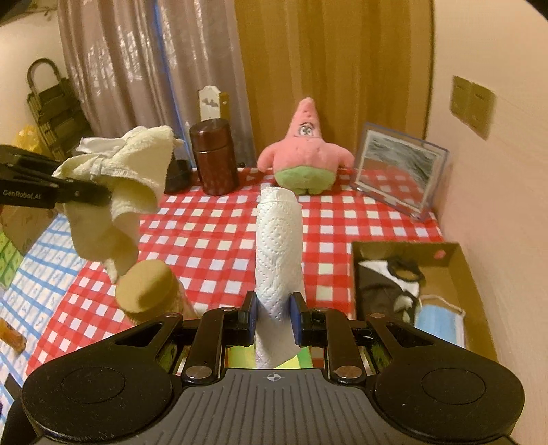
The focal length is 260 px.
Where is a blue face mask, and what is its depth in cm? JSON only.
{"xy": [440, 322], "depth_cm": 30.0}
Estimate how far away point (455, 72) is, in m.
0.349
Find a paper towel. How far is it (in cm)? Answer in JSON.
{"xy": [278, 271], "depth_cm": 13.5}
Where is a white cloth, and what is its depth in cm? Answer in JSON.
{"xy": [130, 164], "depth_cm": 17.4}
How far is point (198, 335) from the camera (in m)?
0.073
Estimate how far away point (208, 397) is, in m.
0.047
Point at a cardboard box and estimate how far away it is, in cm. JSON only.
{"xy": [442, 263], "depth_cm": 40.8}
